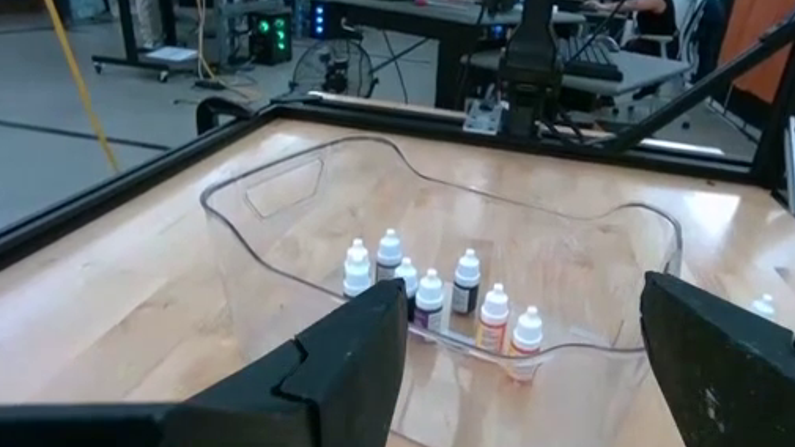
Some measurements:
### How far does the hand have to reach forward to get level with the small white-capped bottle seen at (391, 247)? Answer in a sentence.
Along where the gripper points, the separation between its tips and the small white-capped bottle seen at (391, 247) is 25.1 centimeters.

### Camera view: the small white-capped bottle seen at (391, 247) left or right of the gripper? Answer in a sentence.
The small white-capped bottle seen at (391, 247) is positioned to the gripper's left.

### For alignment with the white cap seen at (466, 271), would you move the gripper left or right? Answer in a sentence.
To grasp the white cap seen at (466, 271), the jaws have to slide left.

### distance camera the white cap seen at (466, 271)
Answer in a sentence.
The camera sees the white cap seen at (466, 271) at a depth of 37.5 centimeters.

